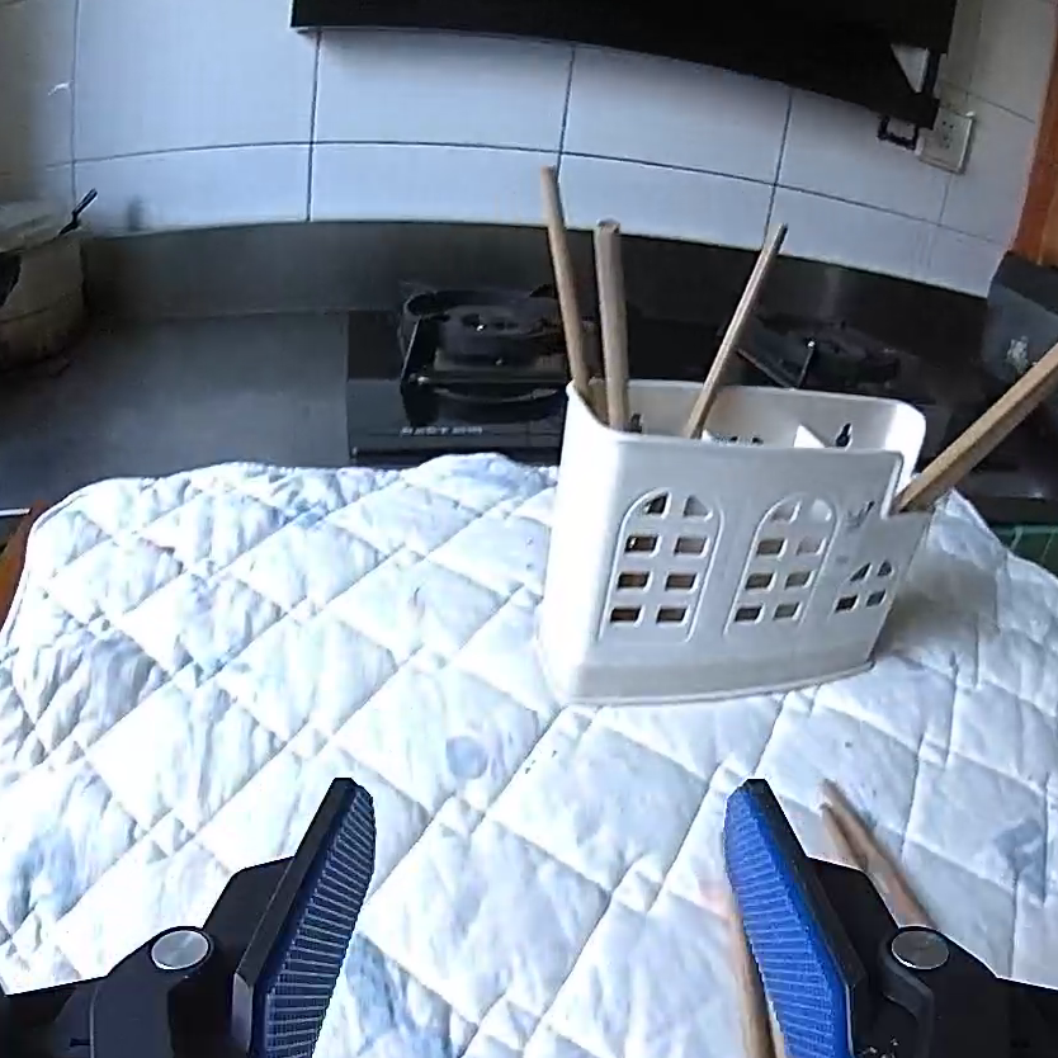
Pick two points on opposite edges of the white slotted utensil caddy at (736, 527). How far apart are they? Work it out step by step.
True span ≈ 15.6 cm
Endpoints: (725, 695), (747, 387)
Span in the image = √((747 - 725)² + (695 - 387)²) = 309 px
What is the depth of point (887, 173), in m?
1.017
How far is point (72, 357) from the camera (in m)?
0.763
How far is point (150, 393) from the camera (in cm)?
69.3
